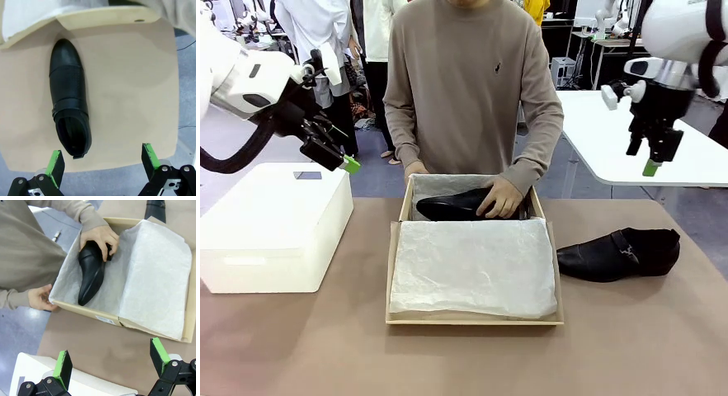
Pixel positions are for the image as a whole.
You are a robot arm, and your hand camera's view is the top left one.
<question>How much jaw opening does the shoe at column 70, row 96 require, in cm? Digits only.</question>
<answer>7.5</answer>
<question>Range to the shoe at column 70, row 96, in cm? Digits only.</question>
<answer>29.2</answer>
